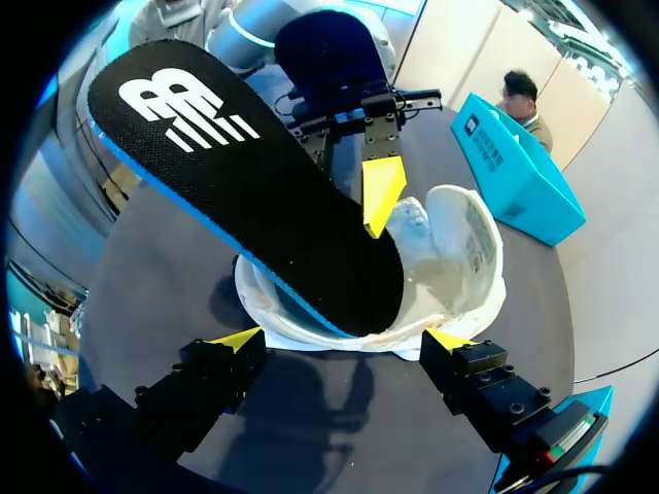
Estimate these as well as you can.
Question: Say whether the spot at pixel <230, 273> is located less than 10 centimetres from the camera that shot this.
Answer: no

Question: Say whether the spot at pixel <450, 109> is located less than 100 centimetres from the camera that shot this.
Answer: yes

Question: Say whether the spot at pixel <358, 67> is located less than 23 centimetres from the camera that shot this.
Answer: yes

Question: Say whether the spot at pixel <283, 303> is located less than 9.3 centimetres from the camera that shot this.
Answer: no

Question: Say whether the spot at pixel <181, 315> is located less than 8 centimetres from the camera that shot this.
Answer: no

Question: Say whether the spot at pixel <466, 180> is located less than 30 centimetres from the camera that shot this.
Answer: no

